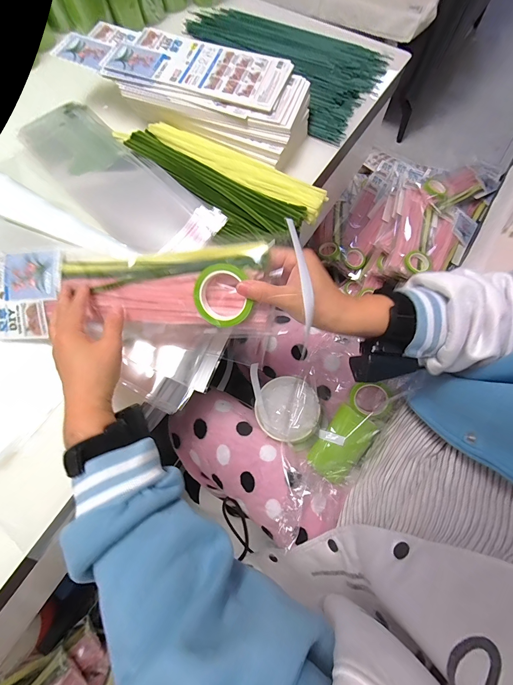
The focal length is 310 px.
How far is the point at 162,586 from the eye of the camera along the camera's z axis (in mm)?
218

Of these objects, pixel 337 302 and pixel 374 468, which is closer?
pixel 337 302

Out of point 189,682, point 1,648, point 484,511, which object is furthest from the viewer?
point 1,648

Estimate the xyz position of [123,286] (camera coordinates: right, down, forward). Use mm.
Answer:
(-149, -63, 350)

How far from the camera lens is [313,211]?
1.483 ft

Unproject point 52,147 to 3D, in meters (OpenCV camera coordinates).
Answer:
(-0.345, -0.329, 0.527)

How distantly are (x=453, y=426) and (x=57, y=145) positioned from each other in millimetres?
715

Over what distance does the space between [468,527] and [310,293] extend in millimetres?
255

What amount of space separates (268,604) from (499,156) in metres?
1.659

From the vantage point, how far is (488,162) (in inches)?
48.63

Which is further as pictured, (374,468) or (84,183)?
(84,183)

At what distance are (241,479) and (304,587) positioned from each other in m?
0.161

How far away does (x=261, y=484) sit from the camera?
1.466 feet

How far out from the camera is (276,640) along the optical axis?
0.198 m

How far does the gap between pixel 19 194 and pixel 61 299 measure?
0.872 feet

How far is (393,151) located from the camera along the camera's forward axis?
1238mm

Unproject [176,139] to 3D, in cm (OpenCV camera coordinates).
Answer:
(-12.7, -32.1, 49.4)

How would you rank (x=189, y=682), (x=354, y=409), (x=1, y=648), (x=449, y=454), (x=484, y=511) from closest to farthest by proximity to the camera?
1. (x=189, y=682)
2. (x=484, y=511)
3. (x=449, y=454)
4. (x=354, y=409)
5. (x=1, y=648)

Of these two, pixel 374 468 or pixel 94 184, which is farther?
pixel 94 184

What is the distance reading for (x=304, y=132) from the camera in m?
0.525

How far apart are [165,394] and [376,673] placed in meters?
0.306

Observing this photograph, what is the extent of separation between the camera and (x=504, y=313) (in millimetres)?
292

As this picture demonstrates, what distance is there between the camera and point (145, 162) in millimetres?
479
